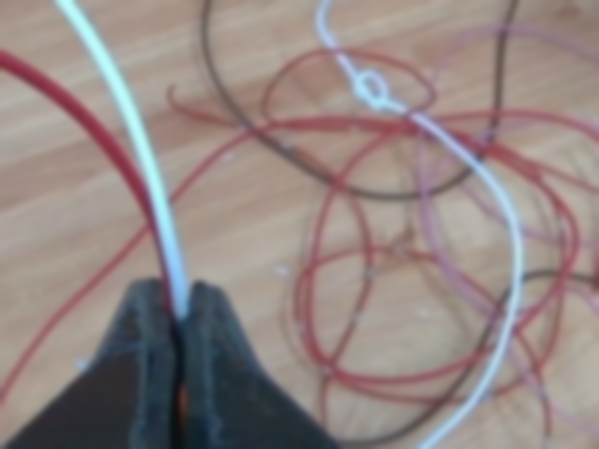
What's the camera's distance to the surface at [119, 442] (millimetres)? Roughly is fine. 86 millimetres
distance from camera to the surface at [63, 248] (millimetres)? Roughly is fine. 293 millimetres
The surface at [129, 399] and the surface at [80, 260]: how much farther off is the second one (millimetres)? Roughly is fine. 196 millimetres
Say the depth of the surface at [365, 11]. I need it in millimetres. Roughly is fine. 340 millimetres
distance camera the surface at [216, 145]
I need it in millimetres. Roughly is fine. 313 millimetres
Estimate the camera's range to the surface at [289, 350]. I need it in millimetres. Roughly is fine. 295 millimetres
